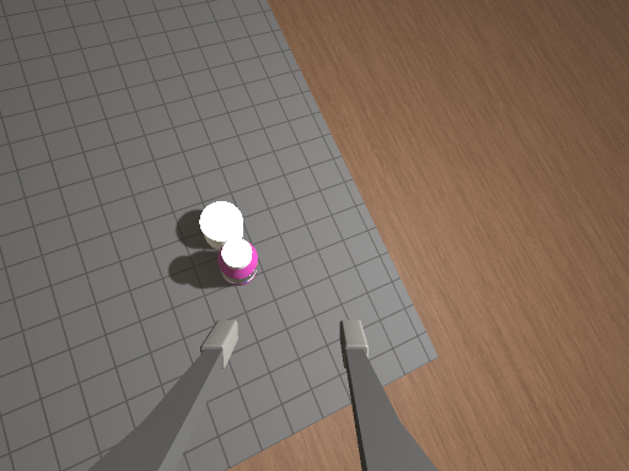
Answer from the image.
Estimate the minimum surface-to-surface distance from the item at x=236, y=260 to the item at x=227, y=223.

Roughly 6 mm

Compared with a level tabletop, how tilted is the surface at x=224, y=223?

Roughly 0°

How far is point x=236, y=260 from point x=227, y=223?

Roughly 69 mm

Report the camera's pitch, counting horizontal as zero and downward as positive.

Roughly 72°

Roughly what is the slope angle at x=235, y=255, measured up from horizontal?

Roughly 0°

